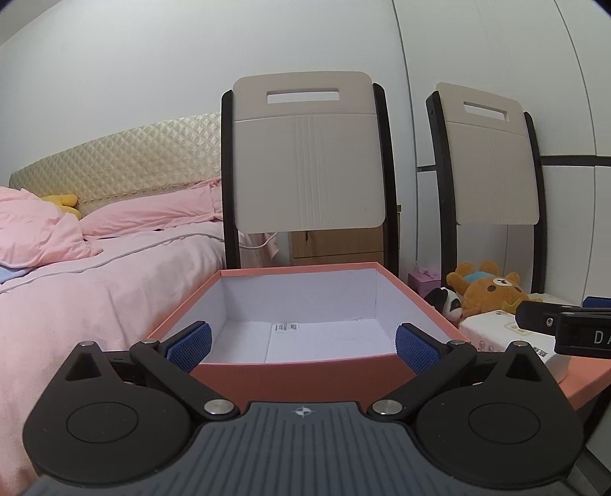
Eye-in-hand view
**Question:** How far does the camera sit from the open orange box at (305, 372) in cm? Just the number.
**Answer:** 20.7

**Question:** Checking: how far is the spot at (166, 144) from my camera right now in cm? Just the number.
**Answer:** 118.1

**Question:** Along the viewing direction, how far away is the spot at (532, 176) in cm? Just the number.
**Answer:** 53.8

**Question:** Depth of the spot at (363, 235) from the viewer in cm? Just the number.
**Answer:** 100.1

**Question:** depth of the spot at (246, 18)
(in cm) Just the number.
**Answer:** 114.5

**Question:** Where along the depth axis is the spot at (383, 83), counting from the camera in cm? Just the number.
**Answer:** 127.5

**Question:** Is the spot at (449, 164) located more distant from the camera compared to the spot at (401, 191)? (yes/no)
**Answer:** No.

